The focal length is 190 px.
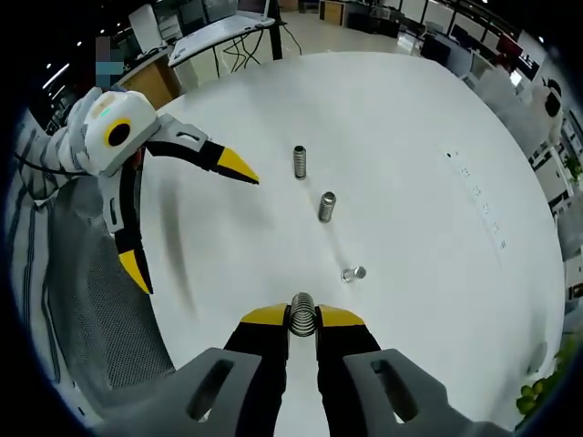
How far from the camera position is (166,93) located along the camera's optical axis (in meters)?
1.291

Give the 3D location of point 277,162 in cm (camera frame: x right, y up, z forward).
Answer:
(-3.3, 8.9, 27.7)

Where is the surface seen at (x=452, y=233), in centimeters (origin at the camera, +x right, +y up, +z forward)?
(23.7, -1.7, 23.0)

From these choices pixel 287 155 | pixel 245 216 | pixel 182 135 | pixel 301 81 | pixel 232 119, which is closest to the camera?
pixel 182 135

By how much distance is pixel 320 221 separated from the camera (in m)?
0.243

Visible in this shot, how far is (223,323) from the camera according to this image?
20.2 cm

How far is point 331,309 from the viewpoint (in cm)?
10.2

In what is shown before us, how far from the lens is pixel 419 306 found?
0.654 feet

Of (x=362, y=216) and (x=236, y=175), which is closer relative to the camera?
(x=236, y=175)

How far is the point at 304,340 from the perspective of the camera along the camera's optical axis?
7.68 inches

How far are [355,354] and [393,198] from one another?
0.782ft

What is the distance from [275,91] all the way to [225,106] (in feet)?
0.372

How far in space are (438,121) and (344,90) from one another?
0.234 metres

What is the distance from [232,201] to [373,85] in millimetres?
425

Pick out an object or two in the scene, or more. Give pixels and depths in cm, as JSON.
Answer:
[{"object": "spring", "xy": [302, 314], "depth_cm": 10.9}, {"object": "bare pin", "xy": [354, 274], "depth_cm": 16.7}]

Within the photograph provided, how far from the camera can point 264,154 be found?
0.284 metres

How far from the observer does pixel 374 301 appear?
207 mm

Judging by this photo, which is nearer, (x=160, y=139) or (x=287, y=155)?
(x=160, y=139)
